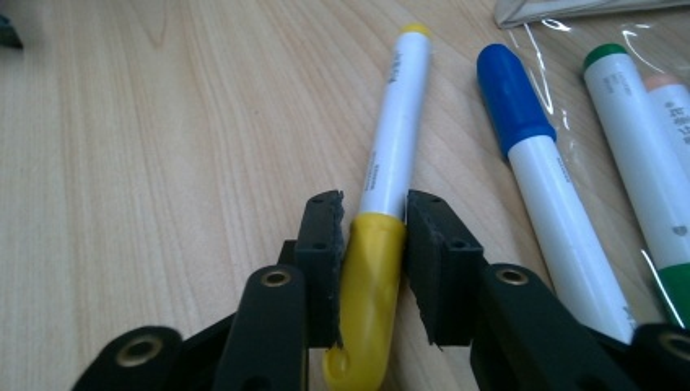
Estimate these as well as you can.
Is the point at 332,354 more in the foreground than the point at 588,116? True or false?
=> True
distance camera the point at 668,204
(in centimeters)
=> 10.5
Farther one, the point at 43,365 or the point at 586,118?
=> point at 586,118
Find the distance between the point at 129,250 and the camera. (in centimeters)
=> 11.2
